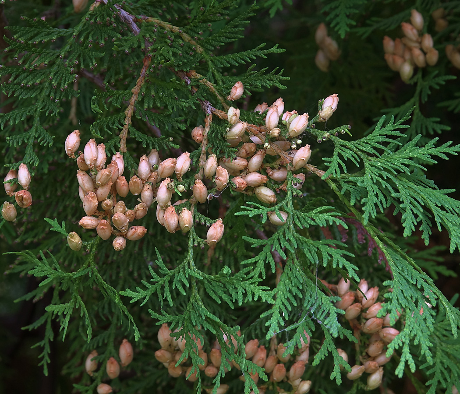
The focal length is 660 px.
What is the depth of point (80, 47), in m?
0.240
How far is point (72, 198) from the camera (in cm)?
28.3
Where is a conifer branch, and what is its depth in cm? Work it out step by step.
Pixel: (171, 29)
Edges: (141, 15), (203, 49)
Size in the image = √((203 − 141)² + (49 − 15)²) = 71 px
Physical size ≈ 2.6 cm
Depth = focal length × physical size ÷ size in the image = 660 × 2.6 ÷ 71 = 24.2 cm
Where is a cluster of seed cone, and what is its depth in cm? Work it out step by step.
Pixel: (161, 188)
Edges: (83, 206), (336, 107)
Size in the image = √((336 − 83)² + (206 − 107)²) = 272 px
Physical size ≈ 9.2 cm
Depth = focal length × physical size ÷ size in the image = 660 × 9.2 ÷ 272 = 22.3 cm
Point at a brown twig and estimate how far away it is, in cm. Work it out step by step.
Pixel: (133, 101)
Edges: (119, 150), (149, 54)
Size in the image = √((149 − 119)² + (150 − 54)²) = 101 px
Physical size ≈ 3.6 cm
Depth = focal length × physical size ÷ size in the image = 660 × 3.6 ÷ 101 = 23.5 cm
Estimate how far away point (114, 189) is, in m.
0.226
